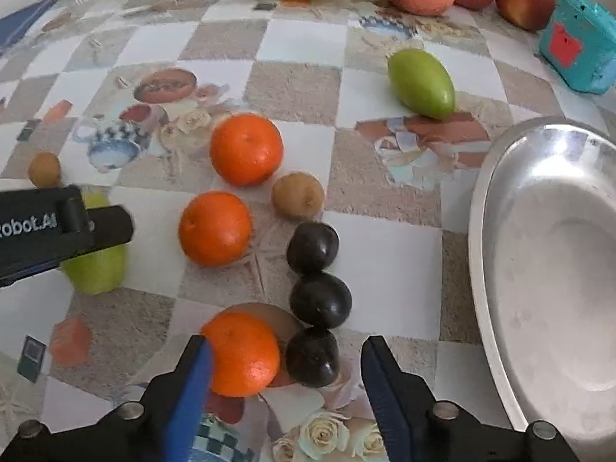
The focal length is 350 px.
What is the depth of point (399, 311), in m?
0.166
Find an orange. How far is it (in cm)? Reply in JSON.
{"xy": [245, 347], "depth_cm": 13.5}
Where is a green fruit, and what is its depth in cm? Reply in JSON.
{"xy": [420, 81], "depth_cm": 19.0}
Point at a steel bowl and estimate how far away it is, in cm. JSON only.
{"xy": [582, 270], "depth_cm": 16.6}
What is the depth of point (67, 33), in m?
0.299
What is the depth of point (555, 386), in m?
0.142
